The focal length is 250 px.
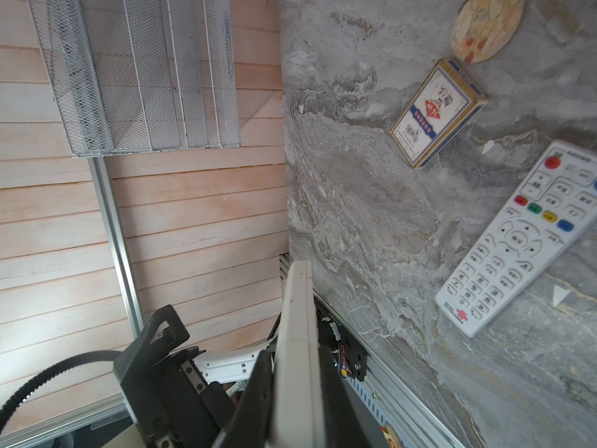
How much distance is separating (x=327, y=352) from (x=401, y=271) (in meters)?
0.307

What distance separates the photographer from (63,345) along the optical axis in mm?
602

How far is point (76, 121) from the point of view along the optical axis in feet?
1.367

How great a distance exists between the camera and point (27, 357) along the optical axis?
0.575 meters

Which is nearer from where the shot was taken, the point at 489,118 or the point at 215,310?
the point at 489,118

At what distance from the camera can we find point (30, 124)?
0.478 meters

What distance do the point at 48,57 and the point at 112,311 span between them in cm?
53.1

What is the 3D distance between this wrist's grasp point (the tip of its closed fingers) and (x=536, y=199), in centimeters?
23.2

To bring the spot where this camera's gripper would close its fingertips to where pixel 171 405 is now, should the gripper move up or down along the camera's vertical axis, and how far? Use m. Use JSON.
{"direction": "down", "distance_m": 0.105}

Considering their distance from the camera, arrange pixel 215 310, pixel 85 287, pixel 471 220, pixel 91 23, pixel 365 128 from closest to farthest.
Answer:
1. pixel 471 220
2. pixel 365 128
3. pixel 91 23
4. pixel 85 287
5. pixel 215 310

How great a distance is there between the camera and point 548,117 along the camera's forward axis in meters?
0.203

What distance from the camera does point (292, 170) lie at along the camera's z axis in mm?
636

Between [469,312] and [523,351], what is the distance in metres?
0.051

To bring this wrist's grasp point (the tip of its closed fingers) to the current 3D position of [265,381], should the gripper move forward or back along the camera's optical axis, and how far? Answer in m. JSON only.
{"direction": "back", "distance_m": 0.018}

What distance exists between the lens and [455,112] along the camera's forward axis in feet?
0.806

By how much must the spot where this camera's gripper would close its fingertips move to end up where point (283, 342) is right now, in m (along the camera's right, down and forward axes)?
(-0.001, -0.007, 0.001)

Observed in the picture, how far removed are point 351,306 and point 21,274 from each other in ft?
2.356

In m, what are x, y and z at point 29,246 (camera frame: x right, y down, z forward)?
(-0.589, 0.047, 0.525)

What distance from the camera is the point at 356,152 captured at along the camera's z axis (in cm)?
41.0

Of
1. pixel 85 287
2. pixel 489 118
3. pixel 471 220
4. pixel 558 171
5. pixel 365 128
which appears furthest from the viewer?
pixel 85 287

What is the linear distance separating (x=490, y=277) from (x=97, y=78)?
0.664 m

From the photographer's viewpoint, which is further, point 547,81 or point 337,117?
point 337,117

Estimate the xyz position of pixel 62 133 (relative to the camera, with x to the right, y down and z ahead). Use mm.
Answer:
(-494, -177, 503)

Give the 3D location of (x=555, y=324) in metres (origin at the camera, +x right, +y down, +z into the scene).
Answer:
(0.218, 0.080, 0.222)

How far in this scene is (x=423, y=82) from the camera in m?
0.289

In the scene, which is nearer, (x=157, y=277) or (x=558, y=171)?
(x=558, y=171)

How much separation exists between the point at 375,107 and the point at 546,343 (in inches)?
12.03
